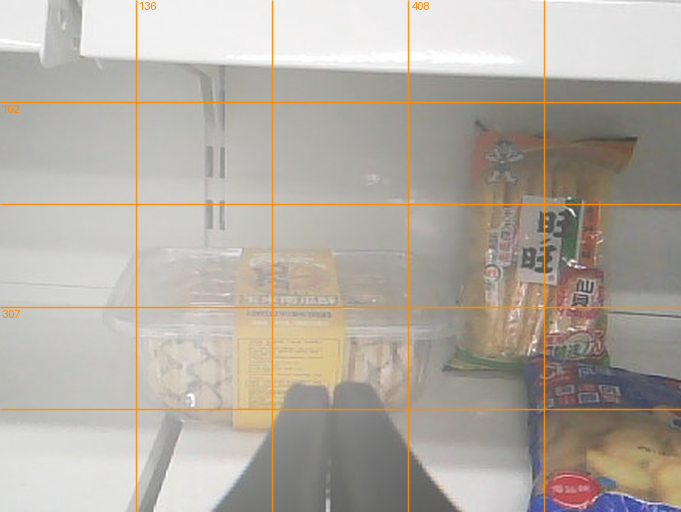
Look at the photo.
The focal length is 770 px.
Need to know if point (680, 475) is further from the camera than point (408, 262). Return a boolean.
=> False
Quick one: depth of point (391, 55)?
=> 276 millimetres
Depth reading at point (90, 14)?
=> 273 millimetres
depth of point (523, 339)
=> 634 millimetres
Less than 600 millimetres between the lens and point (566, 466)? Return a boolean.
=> True
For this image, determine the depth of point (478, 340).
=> 641 millimetres
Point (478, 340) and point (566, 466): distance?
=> 187 millimetres
